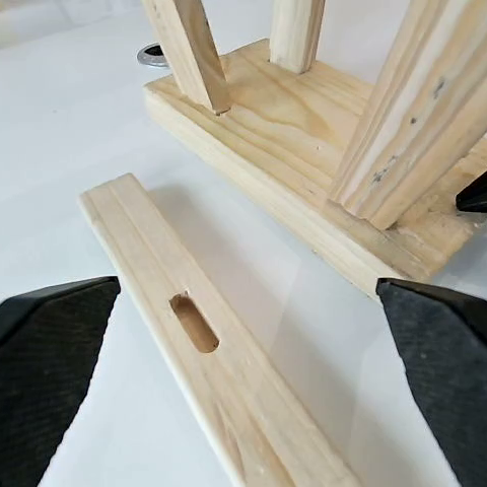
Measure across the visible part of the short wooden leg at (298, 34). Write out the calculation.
Real span ≈ 3.7 cm
Edges: (271, 32), (318, 37)
Span in pixels = sqrt((318 - 271)^2 + (37 - 32)^2) = 47 px
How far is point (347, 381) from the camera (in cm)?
14.3
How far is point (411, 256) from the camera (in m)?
0.148
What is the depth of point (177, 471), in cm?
12.2
